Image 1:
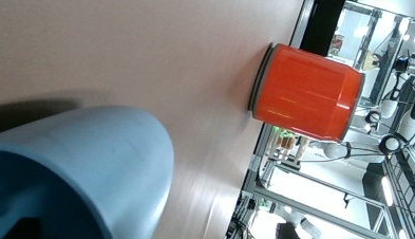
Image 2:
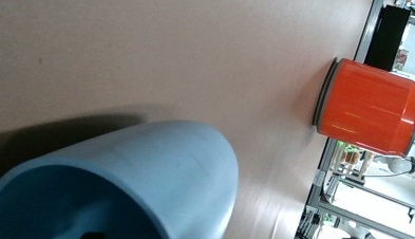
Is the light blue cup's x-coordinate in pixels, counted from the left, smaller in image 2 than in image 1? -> no
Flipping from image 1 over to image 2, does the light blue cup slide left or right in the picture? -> right
